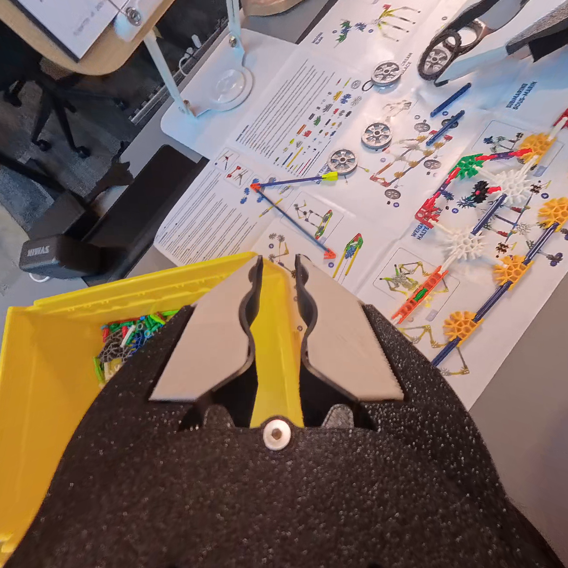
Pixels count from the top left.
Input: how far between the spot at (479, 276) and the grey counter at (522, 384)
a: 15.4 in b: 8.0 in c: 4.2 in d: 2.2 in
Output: c: 4.2 in
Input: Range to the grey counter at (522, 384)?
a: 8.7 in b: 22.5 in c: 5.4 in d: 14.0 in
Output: a: 8.7 in
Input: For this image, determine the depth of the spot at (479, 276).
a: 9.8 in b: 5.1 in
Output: a: 9.8 in
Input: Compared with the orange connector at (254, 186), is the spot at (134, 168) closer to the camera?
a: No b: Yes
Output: a: No
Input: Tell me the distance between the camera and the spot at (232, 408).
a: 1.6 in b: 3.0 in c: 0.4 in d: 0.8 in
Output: b: 3.0 in
